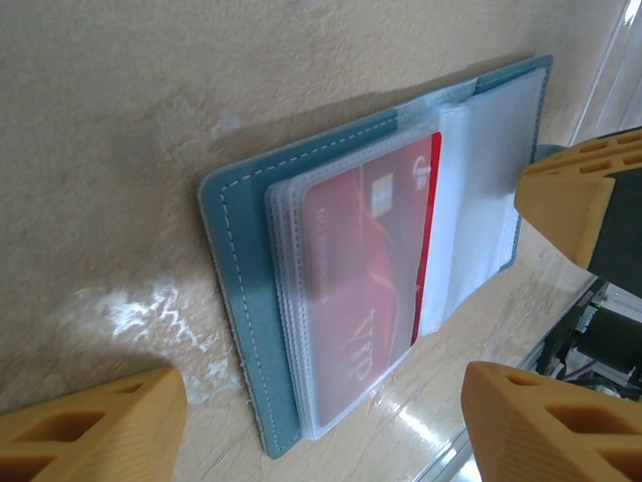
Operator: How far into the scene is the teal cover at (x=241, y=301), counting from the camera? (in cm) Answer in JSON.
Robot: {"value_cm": 9.2}
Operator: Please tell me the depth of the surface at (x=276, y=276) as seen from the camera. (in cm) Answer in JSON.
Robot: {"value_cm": 9.3}
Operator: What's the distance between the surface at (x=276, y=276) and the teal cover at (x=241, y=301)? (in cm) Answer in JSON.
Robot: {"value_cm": 1.0}
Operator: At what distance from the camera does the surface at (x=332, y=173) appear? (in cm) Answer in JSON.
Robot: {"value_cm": 8.7}
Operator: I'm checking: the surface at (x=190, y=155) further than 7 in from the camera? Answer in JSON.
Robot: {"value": false}
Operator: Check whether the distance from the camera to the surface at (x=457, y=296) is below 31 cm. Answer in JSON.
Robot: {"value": true}
